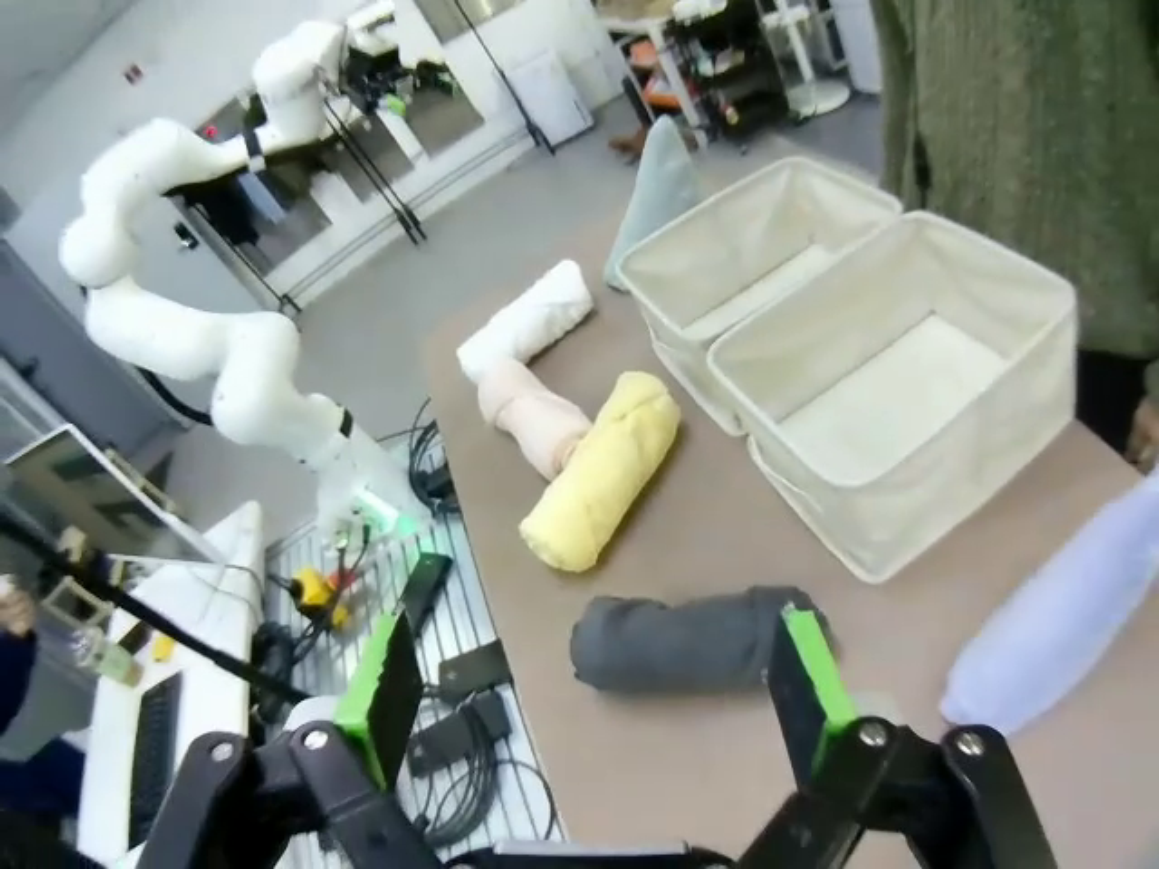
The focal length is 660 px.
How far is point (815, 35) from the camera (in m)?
2.88
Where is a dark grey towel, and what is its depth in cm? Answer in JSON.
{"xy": [710, 643], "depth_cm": 47.7}
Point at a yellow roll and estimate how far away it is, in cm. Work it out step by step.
Pixel: (618, 457)
Endpoints: (545, 562), (663, 386)
Size in pixels = sqrt((663 - 545)^2 + (562 - 386)^2) = 212 px
True size ≈ 21.7 cm
Distance from the camera = focal length * true size / size in pixels = 660 * 21.7 / 212 = 67.6 cm
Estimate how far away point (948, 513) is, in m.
0.49
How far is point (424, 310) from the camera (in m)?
3.35
